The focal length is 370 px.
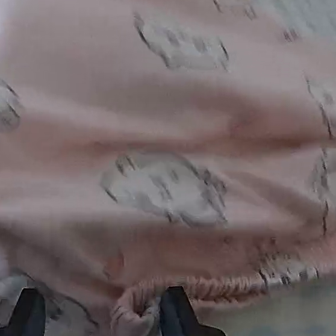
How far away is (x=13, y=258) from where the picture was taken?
0.10 meters

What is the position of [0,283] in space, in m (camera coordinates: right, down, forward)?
(-0.048, 0.033, 0.096)

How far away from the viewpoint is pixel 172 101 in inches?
5.32

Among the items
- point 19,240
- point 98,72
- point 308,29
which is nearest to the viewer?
point 19,240

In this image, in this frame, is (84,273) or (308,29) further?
(308,29)

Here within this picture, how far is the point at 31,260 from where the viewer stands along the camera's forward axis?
100 mm

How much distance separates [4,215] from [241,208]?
0.08m

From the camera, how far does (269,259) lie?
0.14 m

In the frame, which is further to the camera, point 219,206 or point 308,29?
point 308,29

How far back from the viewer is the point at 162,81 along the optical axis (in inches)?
5.28

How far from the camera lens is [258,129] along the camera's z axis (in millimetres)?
151

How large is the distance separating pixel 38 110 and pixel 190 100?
0.06 m

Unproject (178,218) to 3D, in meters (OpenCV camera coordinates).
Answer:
(0.003, 0.016, 0.119)

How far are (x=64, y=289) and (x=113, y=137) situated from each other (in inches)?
2.02

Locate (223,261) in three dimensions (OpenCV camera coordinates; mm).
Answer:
(20, 33, 130)

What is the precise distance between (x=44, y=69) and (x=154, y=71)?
40mm

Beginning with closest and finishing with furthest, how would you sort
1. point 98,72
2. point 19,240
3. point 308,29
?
point 19,240, point 98,72, point 308,29

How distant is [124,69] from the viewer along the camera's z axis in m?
0.13

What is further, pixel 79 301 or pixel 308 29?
pixel 308 29

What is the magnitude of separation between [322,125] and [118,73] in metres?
0.10

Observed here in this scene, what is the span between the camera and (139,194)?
0.12m

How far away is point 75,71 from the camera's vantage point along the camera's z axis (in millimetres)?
122
